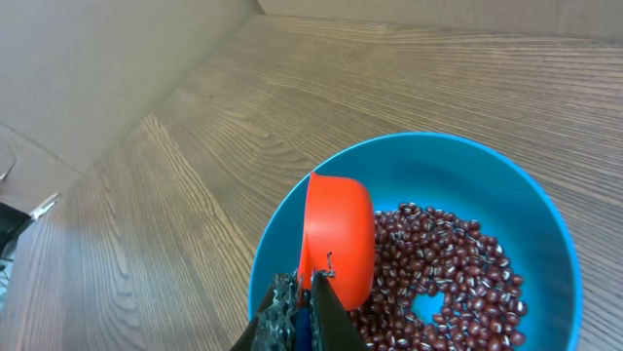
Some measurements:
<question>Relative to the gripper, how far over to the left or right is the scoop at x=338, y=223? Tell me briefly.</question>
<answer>About 1.2 centimetres right.</answer>
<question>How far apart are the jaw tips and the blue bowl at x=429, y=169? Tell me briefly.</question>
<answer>That's about 14.7 centimetres.</answer>
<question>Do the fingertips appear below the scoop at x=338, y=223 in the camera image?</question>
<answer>Yes.</answer>
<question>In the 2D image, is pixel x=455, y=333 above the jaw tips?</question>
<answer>No.</answer>
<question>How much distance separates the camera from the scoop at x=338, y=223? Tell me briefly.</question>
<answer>It's about 12.6 centimetres away.</answer>
